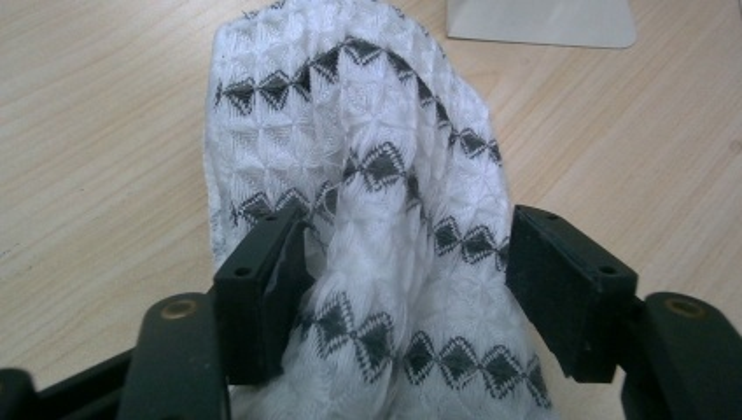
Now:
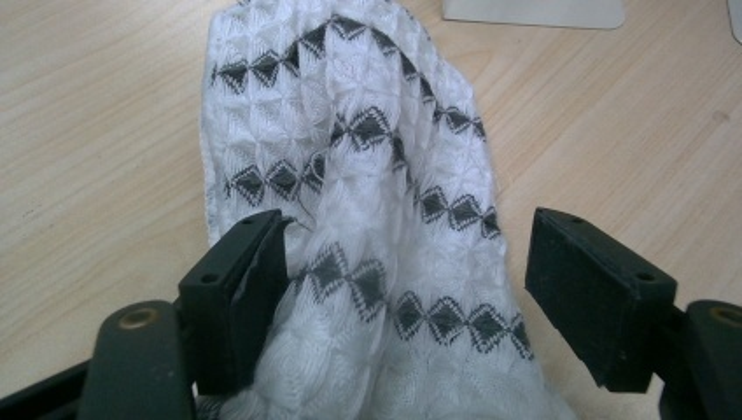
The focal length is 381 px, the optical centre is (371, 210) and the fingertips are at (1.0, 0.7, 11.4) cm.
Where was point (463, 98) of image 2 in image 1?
[478, 119]
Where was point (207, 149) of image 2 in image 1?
[211, 173]
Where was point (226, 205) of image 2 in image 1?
[233, 234]
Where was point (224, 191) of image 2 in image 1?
[231, 219]
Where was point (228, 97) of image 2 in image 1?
[234, 119]
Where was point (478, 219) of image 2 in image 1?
[492, 252]
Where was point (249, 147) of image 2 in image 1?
[257, 174]
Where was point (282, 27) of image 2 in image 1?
[292, 46]
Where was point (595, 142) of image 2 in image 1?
[609, 172]
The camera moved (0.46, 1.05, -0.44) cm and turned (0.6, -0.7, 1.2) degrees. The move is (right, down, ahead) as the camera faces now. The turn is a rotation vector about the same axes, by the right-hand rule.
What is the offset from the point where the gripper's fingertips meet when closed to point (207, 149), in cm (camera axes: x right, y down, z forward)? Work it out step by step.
In image 1: (211, 173)
Lens distortion: small
Without the rotation = (211, 173) rotated by (-0.6, 0.7, -1.2) degrees = (216, 180)
Disparity in y = 180 - 149 = 31 px
Pixels from centre = 180 - 210 = -30 px
Depth = (focal length · move down - pixels from centre · move ahead) / disparity = (381 · 1.05 - (-30) · (-0.44)) / 31 = (400.05 - 13.2) / 31 = 386.85 / 31 = 12.5 cm
Right of the camera = (x - centre x) · depth / focal length = (207 - 371) · 12.5 / 381 = -5.4 cm
Down from the camera = (y - centre y) · depth / focal length = (149 - 210) · 12.5 / 381 = -2.0 cm
From the fingertips = (right, down, depth) - fingertips = (-5.4, -2.0, 12.5) - (1.0, 0.7, 11.4) = (-6.4, -2.7, 1.1) cm
Between the fingers? no
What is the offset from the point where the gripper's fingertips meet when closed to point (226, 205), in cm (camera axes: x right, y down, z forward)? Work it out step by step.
In image 1: (233, 234)
Lens distortion: small
Without the rotation = (233, 234) rotated by (-0.6, 0.7, -1.2) degrees = (239, 241)
Disparity in y = 241 - 205 = 36 px
Pixels from centre = 241 - 210 = 31 px
Depth = (focal length · move down - pixels from centre · move ahead) / disparity = (381 · 1.05 - 31 · (-0.44)) / 36 = (400.05 - (-13.64)) / 36 = 413.69 / 36 = 11.5 cm
Right of the camera = (x - centre x) · depth / focal length = (226 - 371) · 11.5 / 381 = -4.4 cm
Down from the camera = (y - centre y) · depth / focal length = (205 - 210) · 11.5 / 381 = -0.2 cm
From the fingertips = (right, down, depth) - fingertips = (-4.4, -0.2, 11.5) - (1.0, 0.7, 11.4) = (-5.4, -0.9, 0.1) cm
Between the fingers? no
